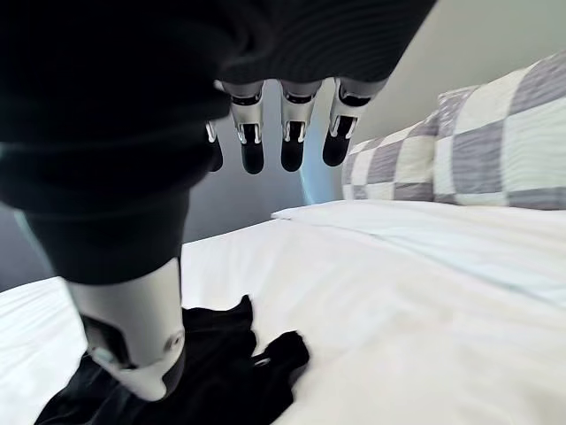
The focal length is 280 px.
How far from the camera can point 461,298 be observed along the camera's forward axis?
30.8 cm

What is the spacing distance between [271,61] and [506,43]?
952 millimetres

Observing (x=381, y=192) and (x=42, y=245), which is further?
(x=381, y=192)

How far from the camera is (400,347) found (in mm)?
260

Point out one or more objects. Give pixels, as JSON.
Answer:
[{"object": "black garment", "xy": [203, 376]}]

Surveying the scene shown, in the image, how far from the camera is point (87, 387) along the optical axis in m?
0.239

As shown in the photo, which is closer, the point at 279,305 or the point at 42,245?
the point at 42,245

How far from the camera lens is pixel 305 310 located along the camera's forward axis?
14.42 inches

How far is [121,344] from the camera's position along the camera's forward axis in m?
0.076

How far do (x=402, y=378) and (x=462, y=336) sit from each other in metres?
0.076

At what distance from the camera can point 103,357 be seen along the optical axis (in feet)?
0.257

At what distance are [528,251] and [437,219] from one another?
0.189 metres

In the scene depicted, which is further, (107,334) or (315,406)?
(315,406)

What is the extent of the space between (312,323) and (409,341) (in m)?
0.105

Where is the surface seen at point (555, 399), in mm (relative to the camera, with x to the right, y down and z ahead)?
(187, 113, 177)

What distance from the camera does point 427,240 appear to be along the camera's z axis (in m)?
0.478

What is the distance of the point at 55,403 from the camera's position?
239 mm

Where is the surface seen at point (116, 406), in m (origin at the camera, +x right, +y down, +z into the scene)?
(-0.112, 0.133, 0.205)
